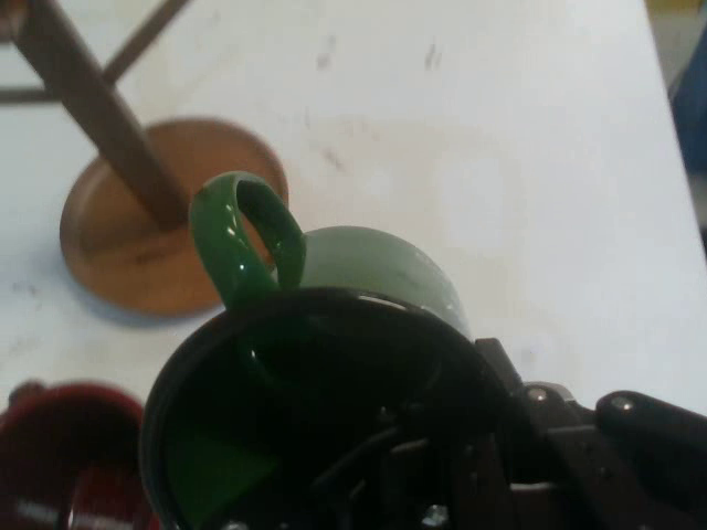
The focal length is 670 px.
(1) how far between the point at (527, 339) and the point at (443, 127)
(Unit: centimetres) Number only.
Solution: 16.0
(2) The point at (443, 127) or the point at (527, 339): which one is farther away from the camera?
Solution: point at (443, 127)
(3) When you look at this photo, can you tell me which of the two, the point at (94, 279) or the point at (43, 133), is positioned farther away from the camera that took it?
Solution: point at (43, 133)
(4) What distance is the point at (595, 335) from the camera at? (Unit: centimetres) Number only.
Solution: 38.3
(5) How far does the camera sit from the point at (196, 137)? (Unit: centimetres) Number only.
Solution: 45.9
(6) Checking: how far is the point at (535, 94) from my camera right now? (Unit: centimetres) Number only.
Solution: 46.1
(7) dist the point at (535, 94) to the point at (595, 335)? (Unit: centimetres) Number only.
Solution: 17.6
